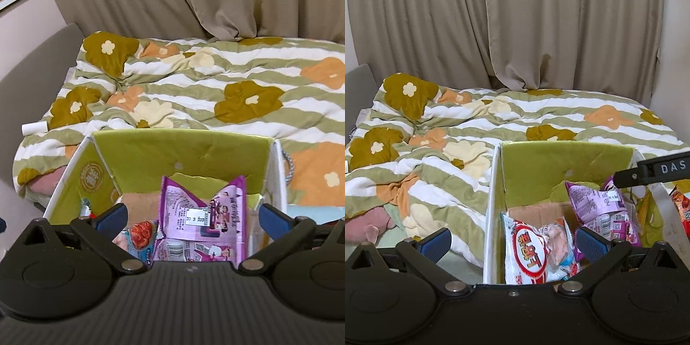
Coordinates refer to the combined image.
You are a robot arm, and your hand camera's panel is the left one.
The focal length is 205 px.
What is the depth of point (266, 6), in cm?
80.3
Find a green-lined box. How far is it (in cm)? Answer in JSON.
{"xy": [161, 152], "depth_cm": 26.5}
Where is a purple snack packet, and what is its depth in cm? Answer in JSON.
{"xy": [202, 221], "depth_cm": 20.3}
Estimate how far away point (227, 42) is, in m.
0.910
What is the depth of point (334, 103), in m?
0.576
